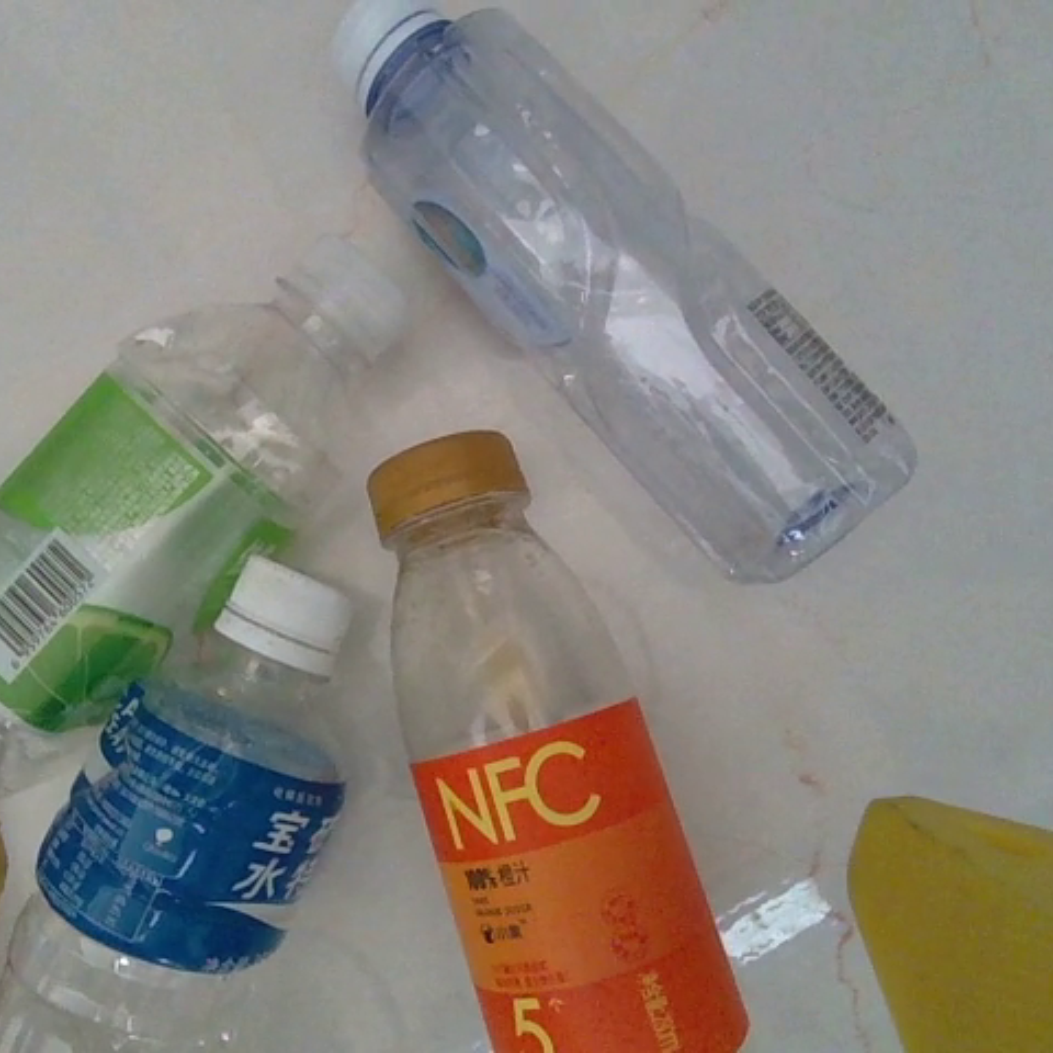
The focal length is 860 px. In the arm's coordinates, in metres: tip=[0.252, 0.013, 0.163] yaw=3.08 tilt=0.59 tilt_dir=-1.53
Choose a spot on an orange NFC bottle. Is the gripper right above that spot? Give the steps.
Orange NFC bottle: pixel (595, 953)
Where the gripper would land: (451, 728)
Error right in the picture: about 0.030 m
Error up in the picture: about -0.044 m
Picture right, in the arm's axes = (cos(yaw), sin(yaw)) = (cos(3.08), sin(3.08)) = (-0.998, 0.062)
Picture up, in the arm's axes = (-sin(yaw), cos(yaw)) = (-0.062, -0.998)
Move = error right * picture right + error up * picture up = 0.030 * (-0.998, 0.062) + (-0.044) * (-0.062, -0.998) = (-0.027, 0.046) m
Goal = tip + move = (0.252, 0.013) + (-0.027, 0.046) = (0.225, 0.059) m
Length of the move = sqrt((-0.027)^2 + 0.046^2) = 0.053 m
Lined up (within 0.02 m)? 0.053 >= 0.02, so no
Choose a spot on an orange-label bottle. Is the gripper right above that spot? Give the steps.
Orange-label bottle: pixel (580, 909)
Where the gripper would land: (451, 728)
Error right in the picture: about 0.027 m
Error up in the picture: about -0.035 m
Picture right, in the arm's axes = (cos(yaw), sin(yaw)) = (cos(3.08), sin(3.08)) = (-0.998, 0.062)
Picture up, in the arm's axes = (-sin(yaw), cos(yaw)) = (-0.062, -0.998)
Move = error right * picture right + error up * picture up = 0.027 * (-0.998, 0.062) + (-0.035) * (-0.062, -0.998) = (-0.025, 0.037) m
Goal = tip + move = (0.252, 0.013) + (-0.025, 0.037) = (0.227, 0.050) m
Length of the move = sqrt((-0.025)^2 + 0.037^2) = 0.045 m
Lined up (within 0.02 m)? 0.045 >= 0.02, so no
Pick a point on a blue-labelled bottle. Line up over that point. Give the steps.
Blue-labelled bottle: pixel (727, 404)
Where the gripper would land: (451, 728)
Error right in the picture: about 0.064 m
Error up in the picture: about 0.073 m
Picture right, in the arm's axes = (cos(yaw), sin(yaw)) = (cos(3.08), sin(3.08)) = (-0.998, 0.062)
Picture up, in the arm's axes = (-sin(yaw), cos(yaw)) = (-0.062, -0.998)
Move = error right * picture right + error up * picture up = 0.064 * (-0.998, 0.062) + 0.073 * (-0.062, -0.998) = (-0.068, -0.069) m
Goal = tip + move = (0.252, 0.013) + (-0.068, -0.069) = (0.184, -0.056) m
Length of the move = sqrt((-0.068)^2 + (-0.069)^2) = 0.097 m
Lined up before moving (within 0.02 m)? 0.097 >= 0.02, so no
